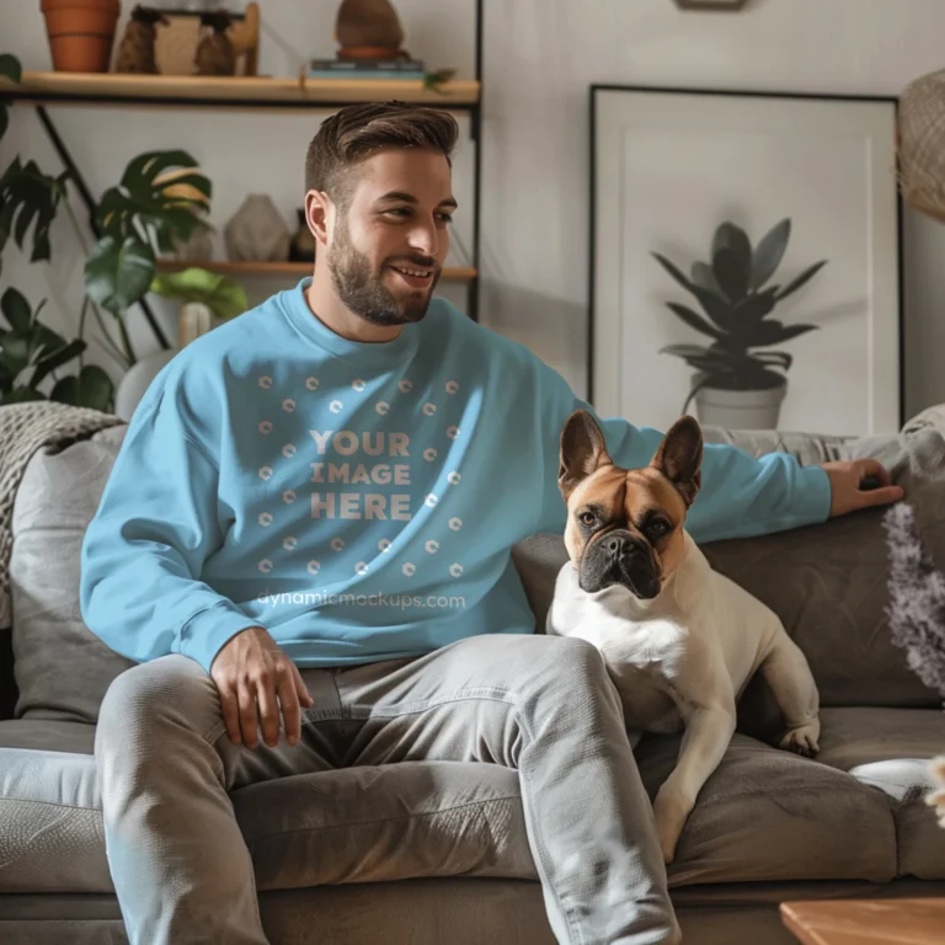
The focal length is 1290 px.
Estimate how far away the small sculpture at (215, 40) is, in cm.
358.8
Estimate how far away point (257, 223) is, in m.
3.607
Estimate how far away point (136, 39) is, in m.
3.600
